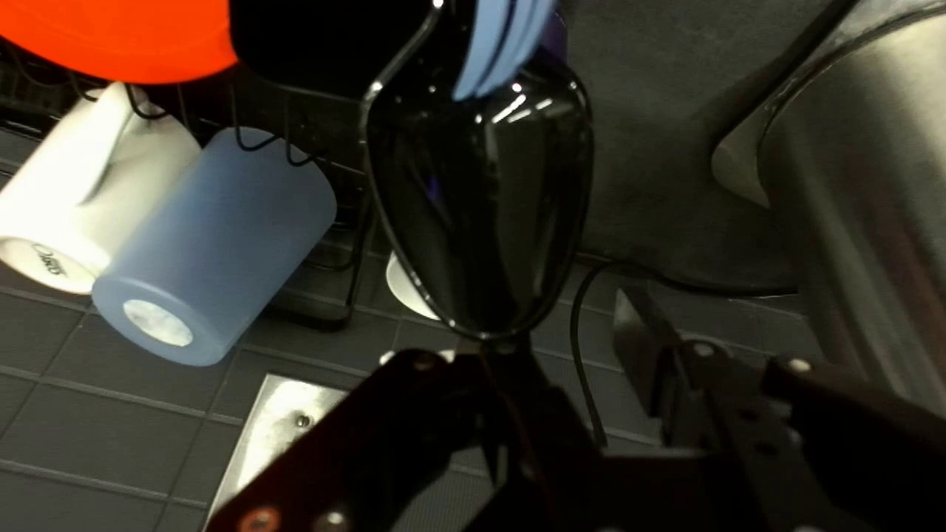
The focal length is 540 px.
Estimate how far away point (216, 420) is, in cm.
32.2
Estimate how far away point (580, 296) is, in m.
0.43
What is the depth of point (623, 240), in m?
0.44
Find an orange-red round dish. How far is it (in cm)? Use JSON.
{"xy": [126, 36], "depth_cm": 23.3}
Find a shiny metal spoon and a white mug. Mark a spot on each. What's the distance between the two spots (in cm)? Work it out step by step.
Shiny metal spoon: pixel (480, 206), depth: about 12.1 cm
White mug: pixel (95, 211), depth: about 27.7 cm
Difference across the image: about 19.5 cm
Depth difference = 27.7 - 12.1 = 15.6 cm
Distance = sqrt(difference across the image^2 + depth difference^2) = sqrt(19.5^2 + 15.6^2) = 25.0 cm
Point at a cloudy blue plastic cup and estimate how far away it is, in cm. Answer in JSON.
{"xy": [222, 236], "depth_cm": 28.4}
